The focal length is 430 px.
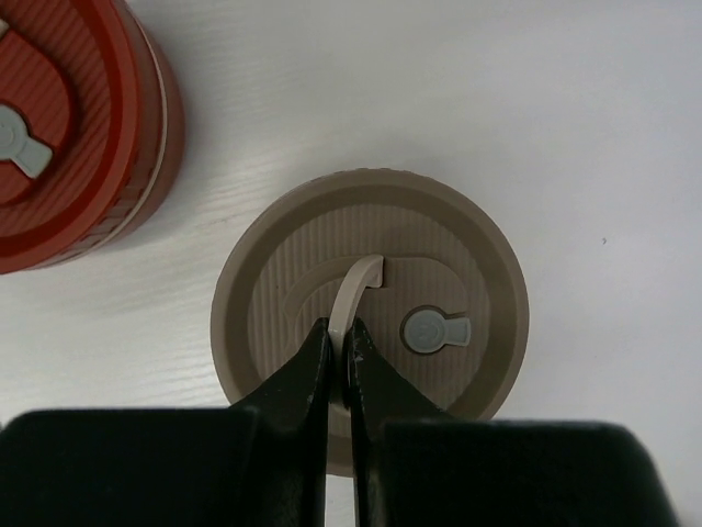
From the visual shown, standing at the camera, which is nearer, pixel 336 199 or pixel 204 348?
pixel 336 199

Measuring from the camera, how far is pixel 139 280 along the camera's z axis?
19.9 centimetres

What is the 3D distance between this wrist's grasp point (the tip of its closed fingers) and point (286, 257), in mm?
30

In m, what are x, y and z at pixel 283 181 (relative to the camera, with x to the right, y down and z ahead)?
(-0.031, -0.039, 0.197)

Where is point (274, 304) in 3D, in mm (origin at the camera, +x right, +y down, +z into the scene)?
(-27, 13, 153)

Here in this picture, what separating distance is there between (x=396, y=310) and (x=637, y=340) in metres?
0.160

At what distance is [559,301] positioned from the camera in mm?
221

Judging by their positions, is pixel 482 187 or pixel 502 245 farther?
pixel 482 187

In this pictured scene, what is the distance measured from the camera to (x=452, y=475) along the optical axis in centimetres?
3.1

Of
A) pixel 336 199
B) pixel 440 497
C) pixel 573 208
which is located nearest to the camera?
pixel 440 497

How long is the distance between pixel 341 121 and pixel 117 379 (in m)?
0.162

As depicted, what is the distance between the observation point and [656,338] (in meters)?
0.231

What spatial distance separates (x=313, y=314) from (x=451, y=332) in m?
0.050

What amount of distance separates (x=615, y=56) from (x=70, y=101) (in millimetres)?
228

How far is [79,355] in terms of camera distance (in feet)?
0.663

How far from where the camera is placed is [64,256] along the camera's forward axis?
143 millimetres

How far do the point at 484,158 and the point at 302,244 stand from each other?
10.6cm

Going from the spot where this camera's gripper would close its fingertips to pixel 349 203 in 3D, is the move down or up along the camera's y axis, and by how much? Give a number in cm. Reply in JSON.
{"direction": "up", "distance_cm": 4.2}

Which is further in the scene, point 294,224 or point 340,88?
point 340,88

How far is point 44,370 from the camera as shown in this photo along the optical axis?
20.2 centimetres

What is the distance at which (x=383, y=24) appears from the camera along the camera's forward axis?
18.9 centimetres

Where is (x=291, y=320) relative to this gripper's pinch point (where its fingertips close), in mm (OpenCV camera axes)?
(-17, -1, 4)

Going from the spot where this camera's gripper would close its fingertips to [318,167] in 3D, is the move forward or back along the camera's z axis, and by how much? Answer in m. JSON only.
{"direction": "forward", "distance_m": 0.049}

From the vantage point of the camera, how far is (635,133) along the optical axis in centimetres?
20.9

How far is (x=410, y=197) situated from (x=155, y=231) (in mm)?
120

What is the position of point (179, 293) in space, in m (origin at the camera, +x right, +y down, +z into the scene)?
(-0.081, 0.012, 0.202)

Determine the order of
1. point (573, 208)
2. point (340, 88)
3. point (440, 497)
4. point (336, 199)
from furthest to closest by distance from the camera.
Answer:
point (573, 208) > point (340, 88) > point (336, 199) > point (440, 497)
